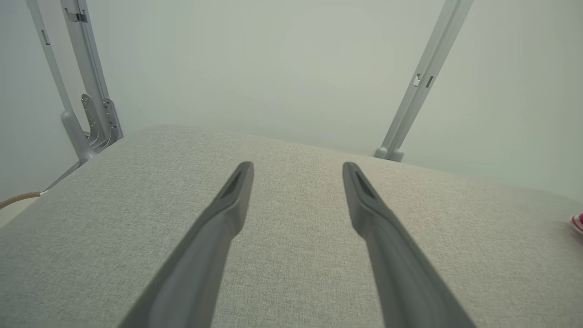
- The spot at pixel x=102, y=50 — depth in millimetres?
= 570
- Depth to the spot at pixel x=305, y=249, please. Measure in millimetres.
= 248
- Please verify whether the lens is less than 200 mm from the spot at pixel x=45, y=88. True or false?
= False.
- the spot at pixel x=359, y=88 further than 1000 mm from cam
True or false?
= False.
